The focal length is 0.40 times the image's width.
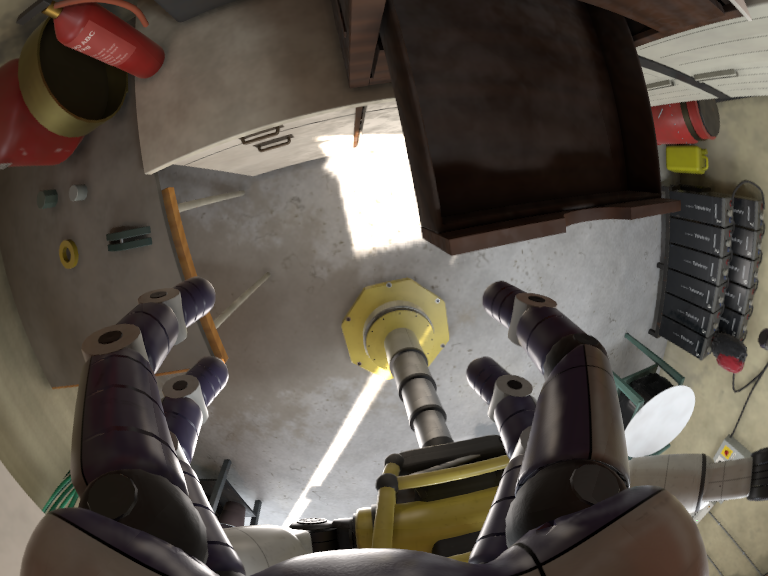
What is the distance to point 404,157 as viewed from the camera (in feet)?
4.629

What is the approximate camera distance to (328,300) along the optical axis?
158.4cm

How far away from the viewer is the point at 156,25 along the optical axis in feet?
1.329

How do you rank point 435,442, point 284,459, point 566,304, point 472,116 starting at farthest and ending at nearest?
point 284,459 → point 566,304 → point 435,442 → point 472,116

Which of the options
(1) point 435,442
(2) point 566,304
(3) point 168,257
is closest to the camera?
(3) point 168,257

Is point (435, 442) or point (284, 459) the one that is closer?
point (435, 442)

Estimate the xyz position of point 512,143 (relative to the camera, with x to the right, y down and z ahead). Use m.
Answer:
(0.193, -0.216, 0.398)

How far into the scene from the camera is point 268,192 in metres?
1.387

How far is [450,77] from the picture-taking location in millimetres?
361

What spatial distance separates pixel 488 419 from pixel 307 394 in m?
1.266

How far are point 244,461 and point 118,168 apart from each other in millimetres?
2112

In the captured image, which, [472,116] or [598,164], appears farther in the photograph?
[598,164]

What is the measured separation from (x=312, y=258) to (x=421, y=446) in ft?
3.388

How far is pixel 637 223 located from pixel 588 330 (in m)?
0.879

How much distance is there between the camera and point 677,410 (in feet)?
4.036

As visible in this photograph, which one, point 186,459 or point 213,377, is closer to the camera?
point 186,459

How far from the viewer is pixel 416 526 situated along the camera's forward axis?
49.0 centimetres

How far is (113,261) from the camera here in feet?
2.046

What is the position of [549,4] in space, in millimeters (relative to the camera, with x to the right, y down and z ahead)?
(294, -504, 321)

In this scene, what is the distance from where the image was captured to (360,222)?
1.484 meters

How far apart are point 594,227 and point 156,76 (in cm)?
222.7

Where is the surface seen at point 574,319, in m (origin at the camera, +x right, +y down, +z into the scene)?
(1.299, 0.215, 1.812)

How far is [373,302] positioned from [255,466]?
1596 mm
